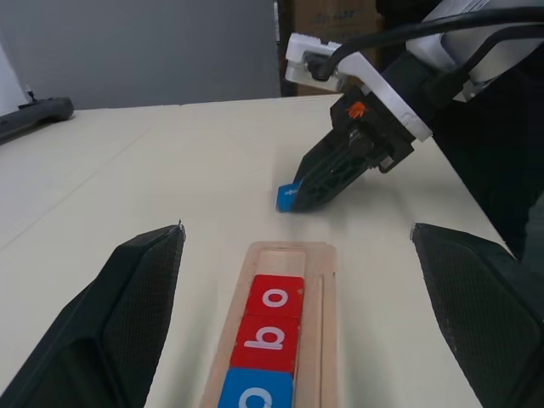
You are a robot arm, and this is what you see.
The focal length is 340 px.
In the comparison between point (522, 320) and point (490, 48), the closer to the camera is point (522, 320).
Looking through the camera, point (486, 42) is about 19.3 cm away.
Point (270, 256) has a depth from the camera of 25.0 cm.
Of the two, point (486, 264) and point (253, 297), the farther is point (253, 297).
Point (500, 294) lies at roughly 6.6 cm from the camera.
Going straight from point (500, 294) to point (270, 256) covers 19.1 cm.
